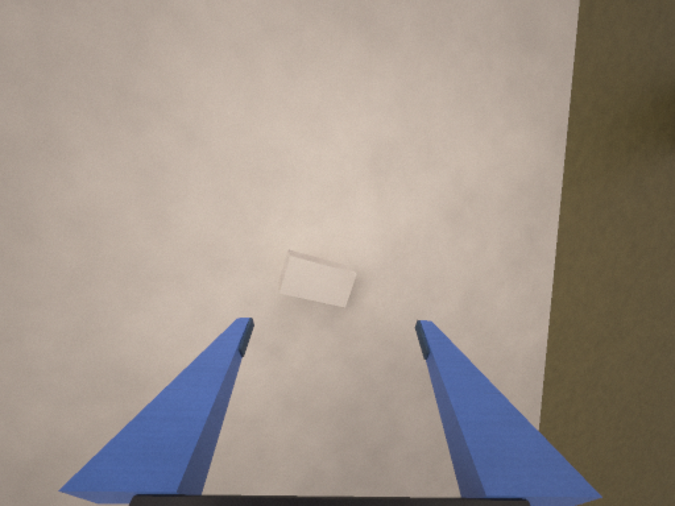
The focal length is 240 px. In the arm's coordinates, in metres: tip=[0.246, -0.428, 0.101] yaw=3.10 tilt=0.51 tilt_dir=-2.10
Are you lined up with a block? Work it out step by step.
Block: pixel (315, 280)
Going straight down, the gripper lands at: (312, 280)
Error right in the image ≈ 0.002 m
Error up in the image ≈ 0.000 m
Image right, in the arm's axes = (cos(yaw), sin(yaw)) = (cos(3.10), sin(3.10)) = (-0.999, 0.042)
Image up, in the arm's axes = (-sin(yaw), cos(yaw)) = (-0.042, -0.999)
Move = error right * image right + error up * image up = 0.002 * (-0.999, 0.042) + 0.000 * (-0.042, -0.999) = (-0.002, 0.000) m
Target = tip + move = (0.246, -0.428) + (-0.002, 0.000) = (0.244, -0.428) m
Length of the move = sqrt((-0.002)^2 + 0.000^2) = 0.002 m
Lined up (within 0.02 m)? 0.002 < 0.02, so yes
